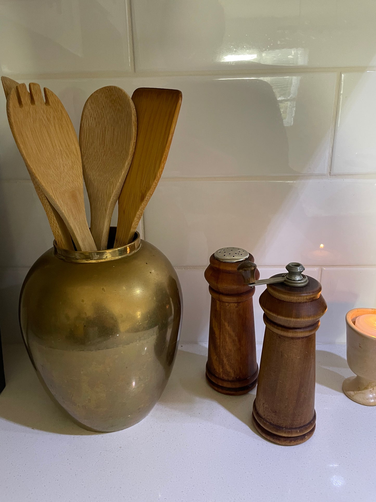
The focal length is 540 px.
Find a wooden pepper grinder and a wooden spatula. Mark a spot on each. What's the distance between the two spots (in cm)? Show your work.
Wooden pepper grinder: at (287, 355), depth ≈ 50.9 cm
Wooden spatula: at (51, 155), depth ≈ 49.7 cm
Offset across the image ≈ 28.6 cm
Depth offset = 50.9 - 49.7 = 1.2 cm
Total distance = sqrt(offset across the image^2 + depth offset^2) = sqrt(28.6^2 + 1.2^2) = 28.6 cm
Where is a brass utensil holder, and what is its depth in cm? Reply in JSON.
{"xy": [102, 330], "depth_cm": 47.8}
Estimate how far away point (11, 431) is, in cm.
55.7
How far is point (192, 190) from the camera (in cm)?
63.5
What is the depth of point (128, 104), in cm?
51.4
